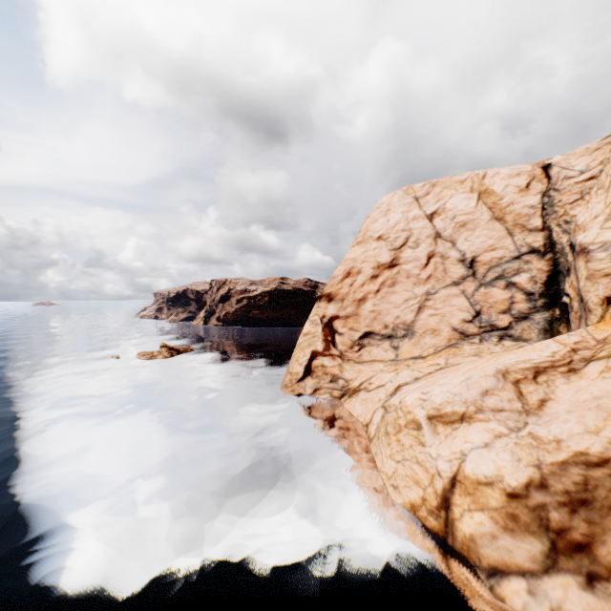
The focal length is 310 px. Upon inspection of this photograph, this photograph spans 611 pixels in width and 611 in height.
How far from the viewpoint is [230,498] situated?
16.7 m

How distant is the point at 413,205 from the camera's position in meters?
44.5

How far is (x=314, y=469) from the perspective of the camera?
1941 cm

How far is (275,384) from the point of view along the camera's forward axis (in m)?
37.0

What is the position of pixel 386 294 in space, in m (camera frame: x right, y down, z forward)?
(10.76, -1.46, 40.75)

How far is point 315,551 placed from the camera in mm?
13281

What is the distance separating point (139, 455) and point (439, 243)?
3907 cm

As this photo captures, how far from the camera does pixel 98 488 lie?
57.6ft

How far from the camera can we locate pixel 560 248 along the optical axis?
1172 inches

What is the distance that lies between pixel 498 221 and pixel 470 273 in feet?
21.6

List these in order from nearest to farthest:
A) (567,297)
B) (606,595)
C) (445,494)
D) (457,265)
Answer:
(606,595), (445,494), (567,297), (457,265)

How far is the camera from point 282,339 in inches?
2803

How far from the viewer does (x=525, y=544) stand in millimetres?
11836

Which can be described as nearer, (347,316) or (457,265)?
(457,265)

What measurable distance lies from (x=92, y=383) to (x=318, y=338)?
2842 cm

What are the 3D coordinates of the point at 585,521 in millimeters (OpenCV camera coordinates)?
(10182, 7858, 11102)

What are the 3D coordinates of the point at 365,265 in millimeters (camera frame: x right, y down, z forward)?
(8539, -5670, 43719)

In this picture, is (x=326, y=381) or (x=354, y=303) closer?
(x=326, y=381)

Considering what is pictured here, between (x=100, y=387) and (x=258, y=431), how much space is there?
2331 centimetres

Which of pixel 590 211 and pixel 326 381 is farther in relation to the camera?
pixel 326 381

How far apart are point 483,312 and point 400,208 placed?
2008 centimetres

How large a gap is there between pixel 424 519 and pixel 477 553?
262 cm

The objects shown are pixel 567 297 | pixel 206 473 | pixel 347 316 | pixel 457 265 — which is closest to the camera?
pixel 206 473
